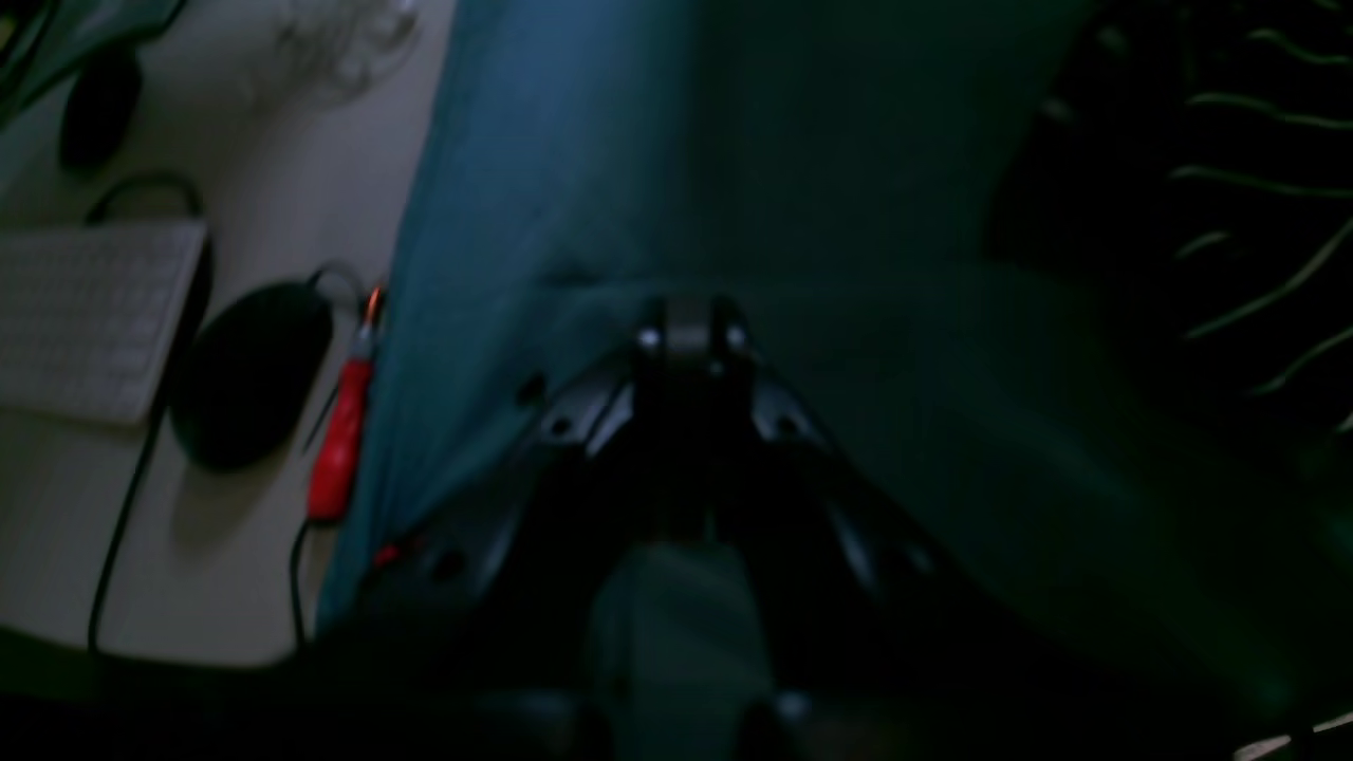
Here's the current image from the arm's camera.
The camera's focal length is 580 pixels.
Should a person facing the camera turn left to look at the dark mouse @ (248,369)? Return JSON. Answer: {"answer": "no"}
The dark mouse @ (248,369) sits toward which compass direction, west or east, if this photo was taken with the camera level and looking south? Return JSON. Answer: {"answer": "east"}
